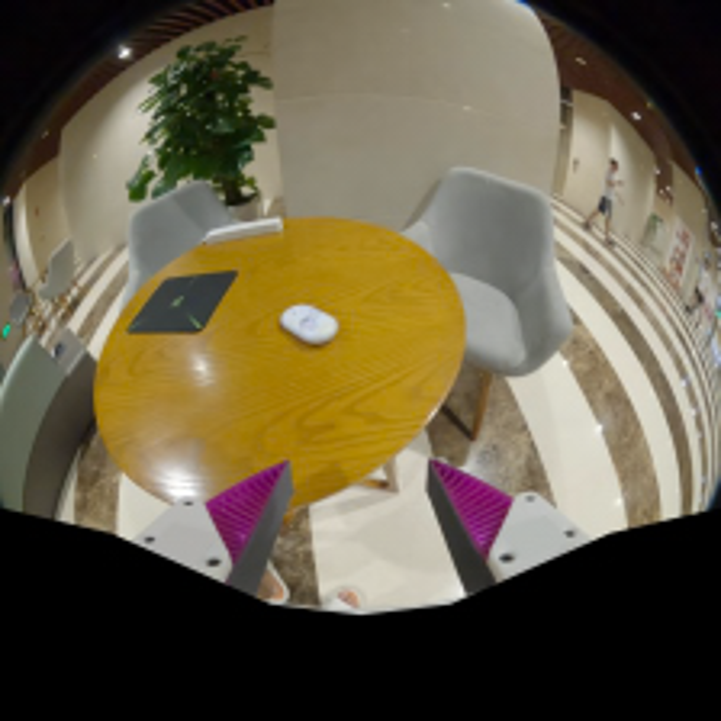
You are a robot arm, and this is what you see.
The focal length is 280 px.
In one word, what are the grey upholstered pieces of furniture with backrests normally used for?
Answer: Sitting
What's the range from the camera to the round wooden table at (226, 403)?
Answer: 36.7 centimetres.
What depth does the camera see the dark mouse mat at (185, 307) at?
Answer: 51.2 centimetres.
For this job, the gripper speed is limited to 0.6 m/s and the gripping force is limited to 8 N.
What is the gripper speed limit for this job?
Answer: The gripper speed limit is 0.6 m/s.
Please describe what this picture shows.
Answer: A gripper with two magenta ribbed fingers faces a round wooden table holding a white rounded object, a flat dark mat and a long white object, with grey chairs and a leafy plant nearby.
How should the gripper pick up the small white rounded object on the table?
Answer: It should grip the object gently by its opposite sides and lift it straight up.
